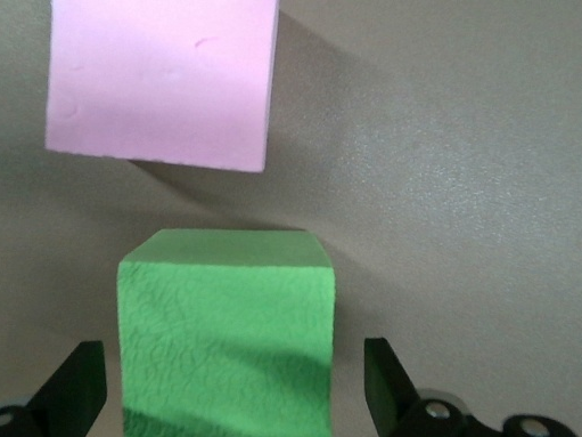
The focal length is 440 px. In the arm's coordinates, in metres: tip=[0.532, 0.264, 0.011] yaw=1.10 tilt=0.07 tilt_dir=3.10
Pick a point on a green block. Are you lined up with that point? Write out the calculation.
Green block: pixel (229, 348)
Spot straight below the gripper: (235, 345)
Gap right in the picture: about 0.003 m
Gap up in the picture: about 0.018 m
Picture right, in the arm's axes = (cos(yaw), sin(yaw)) = (cos(1.10), sin(1.10)) = (0.454, 0.891)
Picture up, in the arm's axes = (-sin(yaw), cos(yaw)) = (-0.891, 0.454)
Move = gap right * picture right + gap up * picture up = 0.003 * (0.454, 0.891) + 0.018 * (-0.891, 0.454) = (-0.015, 0.011) m
Goal = tip + move = (0.532, 0.264) + (-0.015, 0.011) = (0.517, 0.275) m
Length of the move = sqrt((-0.015)^2 + 0.011^2) = 0.019 m
Lined up (within 0.02 m)? 0.019 < 0.02, so yes
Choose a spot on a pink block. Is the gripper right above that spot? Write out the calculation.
Pink block: pixel (166, 51)
Spot straight below the gripper: (235, 345)
Gap right in the picture: about -0.012 m
Gap up in the picture: about 0.097 m
Picture right, in the arm's axes = (cos(yaw), sin(yaw)) = (cos(1.10), sin(1.10)) = (0.454, 0.891)
Picture up, in the arm's axes = (-sin(yaw), cos(yaw)) = (-0.891, 0.454)
Move = gap right * picture right + gap up * picture up = -0.012 * (0.454, 0.891) + 0.097 * (-0.891, 0.454) = (-0.092, 0.033) m
Goal = tip + move = (0.532, 0.264) + (-0.092, 0.033) = (0.440, 0.297) m
Length of the move = sqrt((-0.092)^2 + 0.033^2) = 0.098 m
Lined up (within 0.02 m)? 0.098 >= 0.02, so no
